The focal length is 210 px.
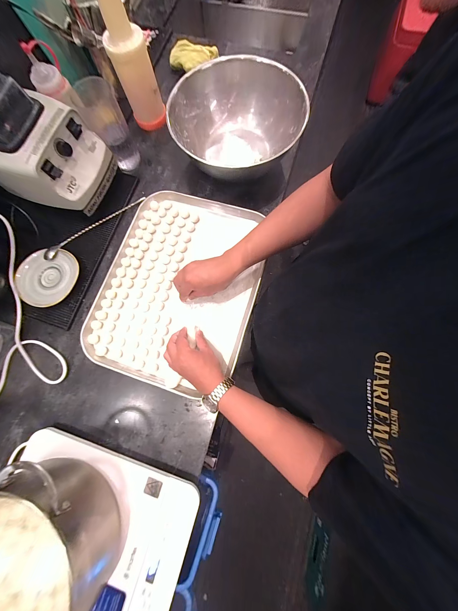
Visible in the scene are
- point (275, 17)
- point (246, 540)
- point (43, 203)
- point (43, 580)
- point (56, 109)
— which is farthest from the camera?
point (246, 540)

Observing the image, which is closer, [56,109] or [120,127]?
[56,109]

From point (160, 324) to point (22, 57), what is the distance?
68.5 cm

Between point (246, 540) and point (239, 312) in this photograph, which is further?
point (246, 540)

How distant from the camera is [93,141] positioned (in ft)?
1.56

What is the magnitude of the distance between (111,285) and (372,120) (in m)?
0.56

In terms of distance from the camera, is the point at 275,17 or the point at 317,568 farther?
the point at 317,568

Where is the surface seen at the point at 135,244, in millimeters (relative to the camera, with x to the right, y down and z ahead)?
(-240, -156, 537)

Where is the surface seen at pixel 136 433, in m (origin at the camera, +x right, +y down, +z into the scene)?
(-0.198, 0.275, 0.448)

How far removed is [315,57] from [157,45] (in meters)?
0.52

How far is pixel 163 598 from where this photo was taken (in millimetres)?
365

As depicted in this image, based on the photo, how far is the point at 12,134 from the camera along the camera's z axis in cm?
38.6

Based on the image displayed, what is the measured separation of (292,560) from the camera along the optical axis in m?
1.09

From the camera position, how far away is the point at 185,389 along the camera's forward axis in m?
0.46

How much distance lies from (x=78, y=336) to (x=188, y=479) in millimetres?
400

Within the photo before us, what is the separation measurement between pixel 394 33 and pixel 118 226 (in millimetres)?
1967

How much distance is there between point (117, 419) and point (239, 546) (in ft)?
4.12

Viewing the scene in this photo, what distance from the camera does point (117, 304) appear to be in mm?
509

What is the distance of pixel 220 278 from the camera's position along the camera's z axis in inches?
16.81

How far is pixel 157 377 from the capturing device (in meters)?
0.47

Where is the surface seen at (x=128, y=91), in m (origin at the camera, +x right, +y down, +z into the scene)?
(-0.254, -0.543, 0.529)

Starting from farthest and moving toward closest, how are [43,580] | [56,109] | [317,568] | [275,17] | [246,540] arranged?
[246,540]
[317,568]
[275,17]
[56,109]
[43,580]

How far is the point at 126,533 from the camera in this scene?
38.3 cm
